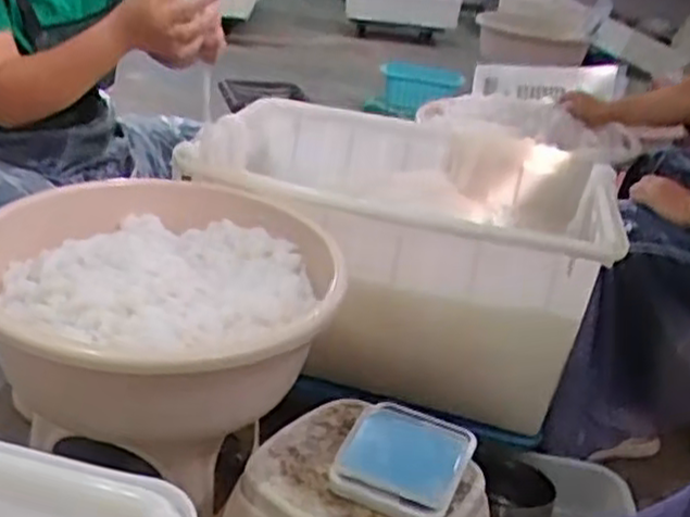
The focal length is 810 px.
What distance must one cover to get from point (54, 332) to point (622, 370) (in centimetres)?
95.1

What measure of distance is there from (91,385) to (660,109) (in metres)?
1.385

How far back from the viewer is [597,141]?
5.549ft

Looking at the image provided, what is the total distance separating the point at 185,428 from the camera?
933mm

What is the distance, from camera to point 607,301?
1.289m

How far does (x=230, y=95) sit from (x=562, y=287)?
1.344 meters

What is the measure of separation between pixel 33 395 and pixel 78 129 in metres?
0.540

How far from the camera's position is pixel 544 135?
5.510 ft

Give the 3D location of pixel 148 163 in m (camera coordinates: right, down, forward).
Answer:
(-0.351, -0.170, 1.435)

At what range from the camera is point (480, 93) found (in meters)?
1.885

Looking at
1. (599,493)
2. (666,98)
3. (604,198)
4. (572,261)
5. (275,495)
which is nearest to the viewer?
(275,495)

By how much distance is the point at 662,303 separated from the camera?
4.302 feet

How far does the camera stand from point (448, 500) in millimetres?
878

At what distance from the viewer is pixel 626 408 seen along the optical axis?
1.463 m

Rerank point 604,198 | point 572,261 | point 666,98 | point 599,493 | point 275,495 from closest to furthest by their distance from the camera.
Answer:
point 275,495 < point 572,261 < point 599,493 < point 604,198 < point 666,98

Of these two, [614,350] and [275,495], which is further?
[614,350]

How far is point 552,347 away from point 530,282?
0.137 meters

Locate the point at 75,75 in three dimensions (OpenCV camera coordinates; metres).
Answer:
(-0.386, -0.263, 1.146)

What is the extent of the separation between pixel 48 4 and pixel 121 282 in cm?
51.7

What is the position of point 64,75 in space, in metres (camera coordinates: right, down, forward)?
(-0.397, -0.260, 1.131)

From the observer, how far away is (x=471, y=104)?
1.837 m

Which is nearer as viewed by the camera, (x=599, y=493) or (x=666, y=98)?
(x=599, y=493)
